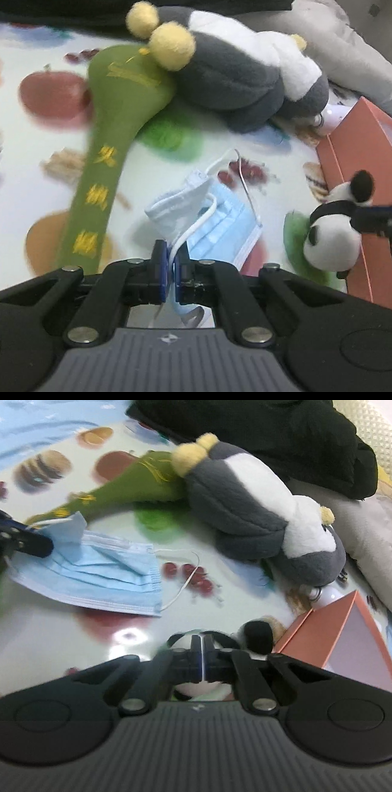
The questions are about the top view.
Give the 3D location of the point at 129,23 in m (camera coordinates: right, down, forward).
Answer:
(-0.081, -0.221, 0.324)

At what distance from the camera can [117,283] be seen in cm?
8.8

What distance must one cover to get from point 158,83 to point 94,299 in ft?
0.834

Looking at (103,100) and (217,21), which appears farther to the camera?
(217,21)

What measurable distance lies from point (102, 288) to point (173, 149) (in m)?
0.239

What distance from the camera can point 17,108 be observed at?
0.820 feet

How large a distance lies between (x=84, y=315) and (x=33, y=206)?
17.2 cm

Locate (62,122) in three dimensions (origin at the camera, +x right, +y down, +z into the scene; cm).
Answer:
(-13.2, -7.3, 26.6)

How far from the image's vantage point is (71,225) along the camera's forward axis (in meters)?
0.185

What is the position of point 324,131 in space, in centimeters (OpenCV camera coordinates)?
(22.2, -10.7, 46.3)

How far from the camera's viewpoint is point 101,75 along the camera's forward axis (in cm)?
26.6

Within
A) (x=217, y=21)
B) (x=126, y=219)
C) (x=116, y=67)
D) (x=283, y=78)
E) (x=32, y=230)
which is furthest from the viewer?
(x=283, y=78)

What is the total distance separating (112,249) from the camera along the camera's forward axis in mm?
219

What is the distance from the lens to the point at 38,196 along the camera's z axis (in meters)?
0.213

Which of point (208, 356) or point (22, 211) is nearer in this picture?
point (208, 356)

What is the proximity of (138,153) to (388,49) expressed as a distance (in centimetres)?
209.0

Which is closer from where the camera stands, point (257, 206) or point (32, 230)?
point (32, 230)

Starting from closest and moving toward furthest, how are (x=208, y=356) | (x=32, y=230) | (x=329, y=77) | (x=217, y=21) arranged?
(x=208, y=356) < (x=32, y=230) < (x=217, y=21) < (x=329, y=77)

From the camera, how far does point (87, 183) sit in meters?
0.205

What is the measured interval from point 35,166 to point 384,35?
2.275m

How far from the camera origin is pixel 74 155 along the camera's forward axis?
252mm

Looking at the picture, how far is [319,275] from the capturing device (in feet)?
0.969

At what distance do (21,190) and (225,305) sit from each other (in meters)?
0.201
